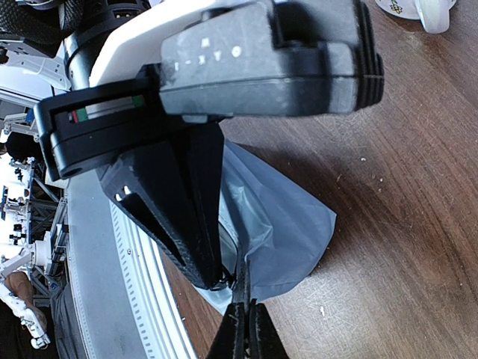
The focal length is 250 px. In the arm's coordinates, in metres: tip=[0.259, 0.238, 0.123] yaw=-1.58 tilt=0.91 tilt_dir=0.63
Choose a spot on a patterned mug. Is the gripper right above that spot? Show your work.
Patterned mug: at (432, 11)
Spot straight below the gripper: (335, 278)
Error right in the image ≈ 0.113 m
Error up in the image ≈ 0.150 m
Image right, in the arm's axes = (cos(yaw), sin(yaw)) = (cos(-1.58), sin(-1.58)) = (-0.009, -1.000)
Image up, in the arm's axes = (-sin(yaw), cos(yaw)) = (1.000, -0.009)
Move = error right × image right + error up × image up = 0.113 × (-0.009, -1.000) + 0.150 × (1.000, -0.009) = (0.149, -0.114) m
New position = tip + move = (0.259, 0.238) + (0.149, -0.114) = (0.408, 0.124) m
Length of the move = √(0.149² + (-0.114)²) = 0.188 m
Lined up (within 0.02 m)? 0.188 ≥ 0.02, so no
